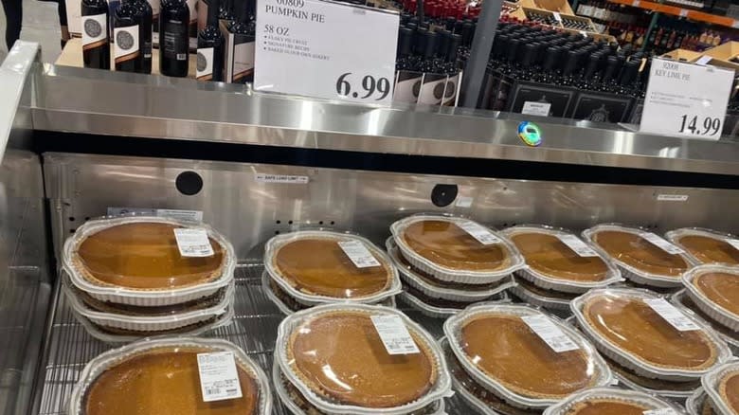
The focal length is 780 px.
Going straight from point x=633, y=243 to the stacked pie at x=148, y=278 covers 1.21 m.
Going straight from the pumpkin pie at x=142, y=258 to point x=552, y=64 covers 1.12 m.
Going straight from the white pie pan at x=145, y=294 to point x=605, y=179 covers 1.19 m.
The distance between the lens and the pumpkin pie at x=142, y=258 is 1.47 m.
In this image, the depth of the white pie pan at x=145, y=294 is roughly 1.37 m.
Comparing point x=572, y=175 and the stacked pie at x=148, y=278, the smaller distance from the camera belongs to the stacked pie at x=148, y=278.
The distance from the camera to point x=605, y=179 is 1.99 m.
